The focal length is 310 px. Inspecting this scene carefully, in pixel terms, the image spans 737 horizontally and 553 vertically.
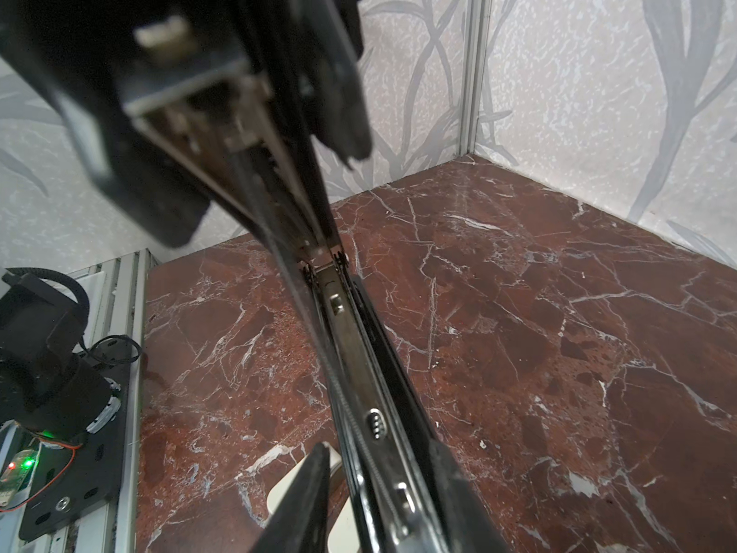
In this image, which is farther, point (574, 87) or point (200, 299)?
point (574, 87)

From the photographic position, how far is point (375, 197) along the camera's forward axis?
631 mm

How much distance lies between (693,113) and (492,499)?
0.527 meters

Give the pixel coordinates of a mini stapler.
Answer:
(285, 493)

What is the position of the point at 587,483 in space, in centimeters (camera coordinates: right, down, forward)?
(17.8, 15.7, 24.8)

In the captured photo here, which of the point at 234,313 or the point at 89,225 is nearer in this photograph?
the point at 234,313

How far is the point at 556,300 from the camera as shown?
0.388 metres

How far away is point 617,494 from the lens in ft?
0.791

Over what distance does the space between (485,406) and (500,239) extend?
272 millimetres

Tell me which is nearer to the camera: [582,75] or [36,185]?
[36,185]

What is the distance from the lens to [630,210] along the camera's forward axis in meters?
0.512

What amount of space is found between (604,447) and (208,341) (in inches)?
17.18

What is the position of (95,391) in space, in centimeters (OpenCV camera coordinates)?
(-27.4, 10.9, 31.8)

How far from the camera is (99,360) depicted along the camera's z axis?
374 mm

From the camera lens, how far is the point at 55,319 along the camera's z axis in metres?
0.275

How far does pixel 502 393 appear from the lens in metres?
0.309

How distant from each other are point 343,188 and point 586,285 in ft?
1.618

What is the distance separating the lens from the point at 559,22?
0.515m
